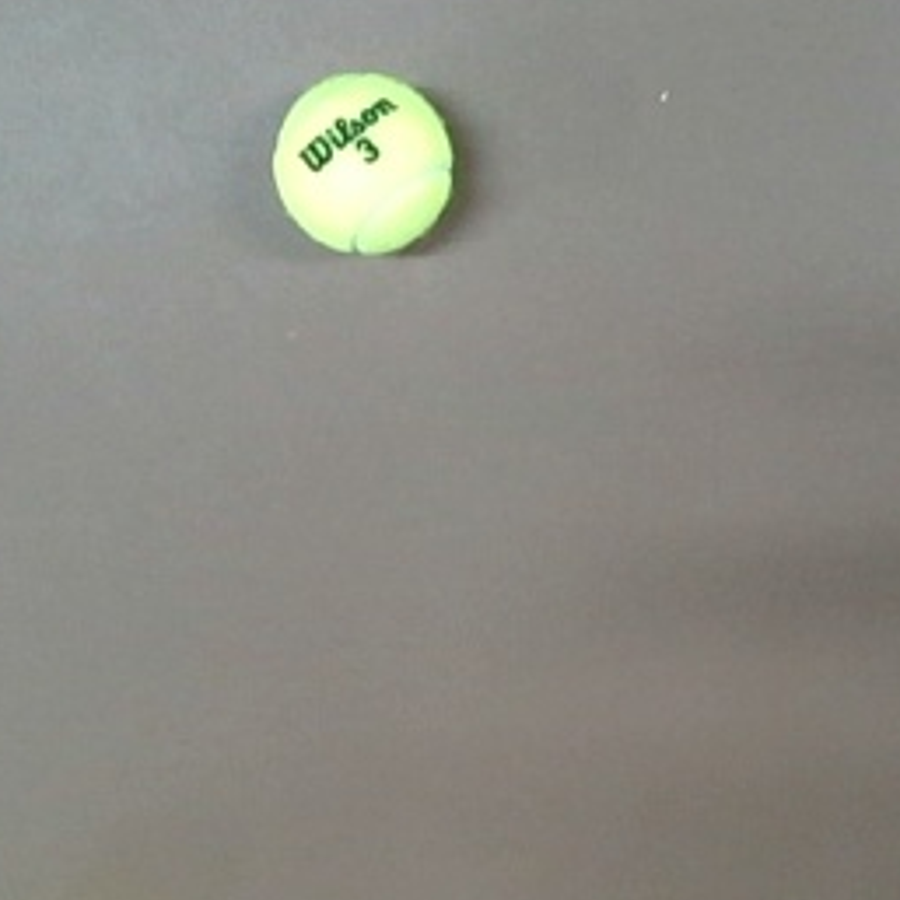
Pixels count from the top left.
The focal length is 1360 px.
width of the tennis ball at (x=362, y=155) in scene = 7 cm
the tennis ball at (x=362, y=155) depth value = 50 cm
